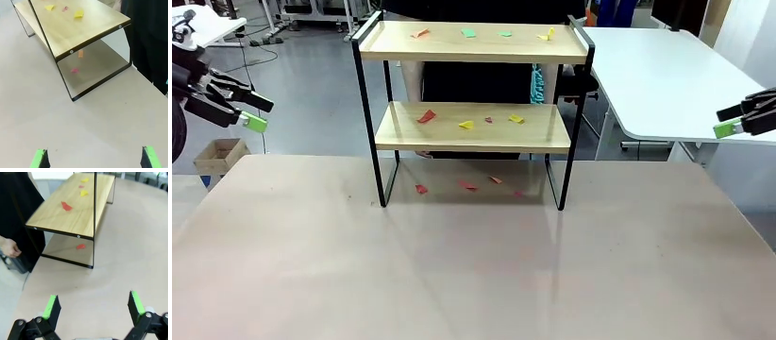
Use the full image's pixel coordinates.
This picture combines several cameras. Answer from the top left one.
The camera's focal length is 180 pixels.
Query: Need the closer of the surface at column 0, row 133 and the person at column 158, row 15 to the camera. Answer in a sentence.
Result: Between the surface at column 0, row 133 and the person at column 158, row 15, the one that comes first in depth is the surface at column 0, row 133.
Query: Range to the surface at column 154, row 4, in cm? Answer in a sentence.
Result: From the viewpoint of this photo, the surface at column 154, row 4 is 55.1cm away.
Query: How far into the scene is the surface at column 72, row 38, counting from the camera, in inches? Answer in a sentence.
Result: Seen from the camera, the surface at column 72, row 38 lies at a depth of 14.9in.
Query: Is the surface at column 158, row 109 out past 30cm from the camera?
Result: yes
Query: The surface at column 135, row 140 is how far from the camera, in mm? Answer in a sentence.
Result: In camera coordinates, the surface at column 135, row 140 has a depth of 378mm.
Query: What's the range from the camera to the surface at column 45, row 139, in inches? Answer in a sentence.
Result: The range from the camera to the surface at column 45, row 139 is 16.6in.
